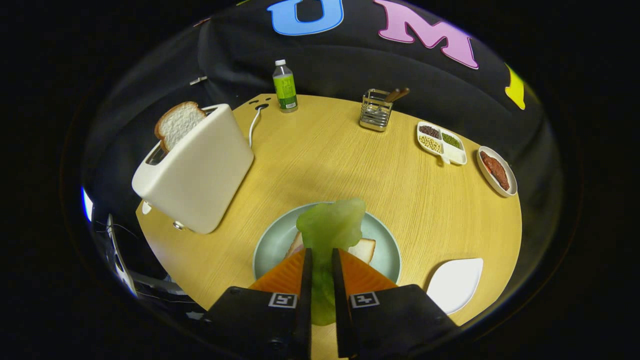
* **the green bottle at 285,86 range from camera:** 396 mm
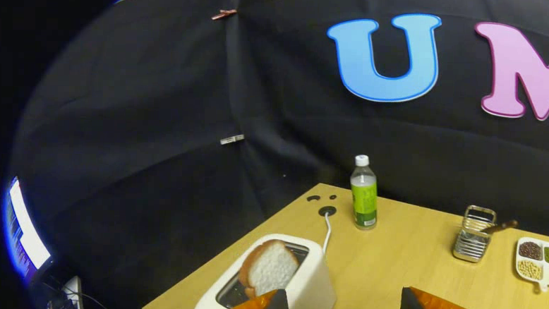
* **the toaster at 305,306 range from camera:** 238 mm
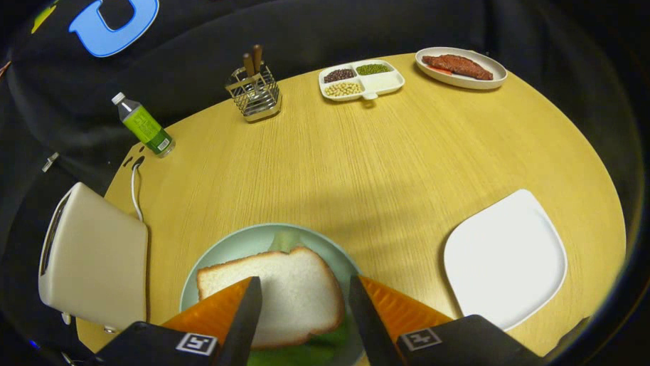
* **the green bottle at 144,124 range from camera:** 405 mm
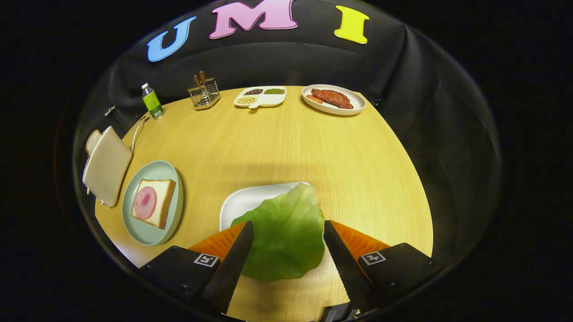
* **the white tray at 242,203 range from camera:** 204 mm
